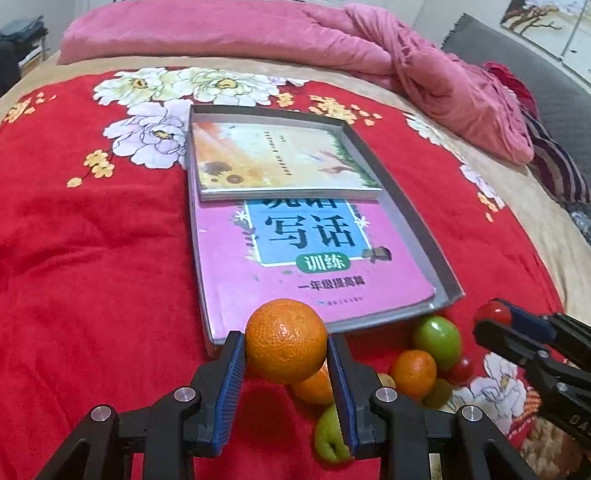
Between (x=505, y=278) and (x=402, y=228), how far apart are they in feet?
0.60

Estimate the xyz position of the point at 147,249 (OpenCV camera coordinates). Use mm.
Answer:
(-120, 6, 211)

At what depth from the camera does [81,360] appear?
0.14 metres

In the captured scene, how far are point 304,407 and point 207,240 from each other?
0.494 ft

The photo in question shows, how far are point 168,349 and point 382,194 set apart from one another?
0.28 m

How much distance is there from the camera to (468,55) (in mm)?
1442

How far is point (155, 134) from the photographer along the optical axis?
0.973 ft

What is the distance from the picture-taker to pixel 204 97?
0.38 meters

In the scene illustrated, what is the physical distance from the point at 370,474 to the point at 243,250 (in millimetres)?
203

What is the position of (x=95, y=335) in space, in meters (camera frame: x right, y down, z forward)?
(-0.137, 0.062, 0.152)

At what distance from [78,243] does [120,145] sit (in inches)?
5.07

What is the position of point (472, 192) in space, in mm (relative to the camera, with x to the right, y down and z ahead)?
(306, -88, 423)

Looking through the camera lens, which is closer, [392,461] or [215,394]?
[392,461]

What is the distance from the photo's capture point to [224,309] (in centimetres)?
19.4

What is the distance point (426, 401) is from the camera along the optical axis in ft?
0.63

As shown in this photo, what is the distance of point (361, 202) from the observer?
1.060 feet

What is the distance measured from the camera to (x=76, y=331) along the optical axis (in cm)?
14.8

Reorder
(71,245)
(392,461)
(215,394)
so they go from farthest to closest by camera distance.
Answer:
1. (71,245)
2. (215,394)
3. (392,461)

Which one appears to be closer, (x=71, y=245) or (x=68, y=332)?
(x=68, y=332)

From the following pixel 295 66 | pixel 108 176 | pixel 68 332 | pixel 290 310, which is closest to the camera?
pixel 290 310

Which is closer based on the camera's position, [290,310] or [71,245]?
[290,310]

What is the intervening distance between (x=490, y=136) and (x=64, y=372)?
0.98 metres

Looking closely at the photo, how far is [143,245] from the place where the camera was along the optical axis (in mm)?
213
